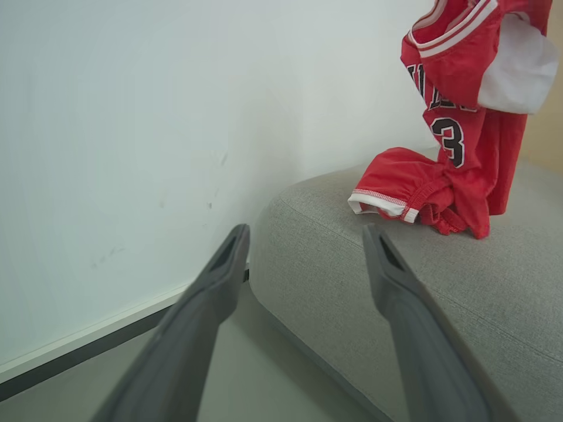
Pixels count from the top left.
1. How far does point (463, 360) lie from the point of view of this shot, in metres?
0.061 metres
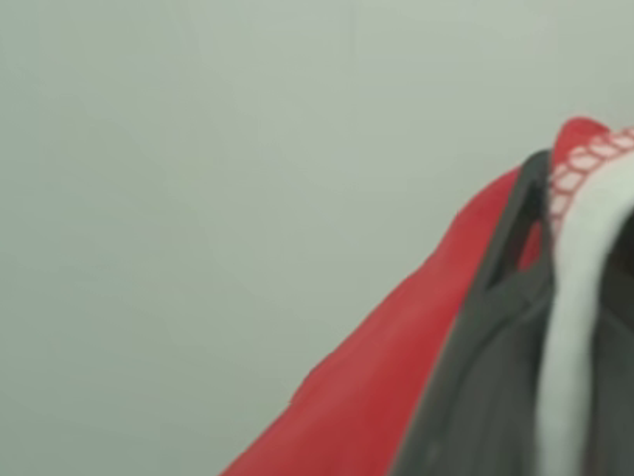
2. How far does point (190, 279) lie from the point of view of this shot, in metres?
0.631 metres
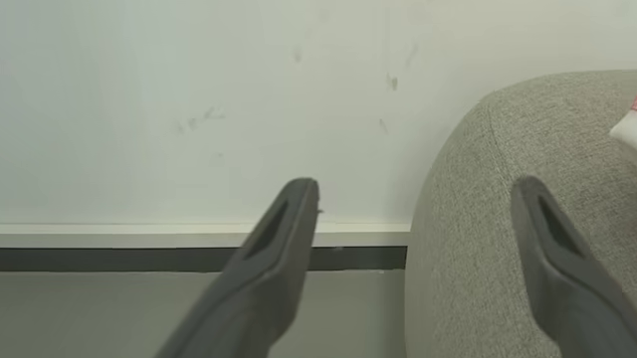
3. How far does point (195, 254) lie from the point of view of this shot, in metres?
0.588 metres
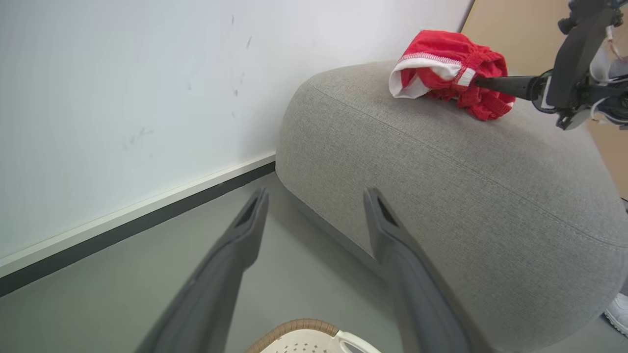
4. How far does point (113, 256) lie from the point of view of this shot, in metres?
0.423 metres
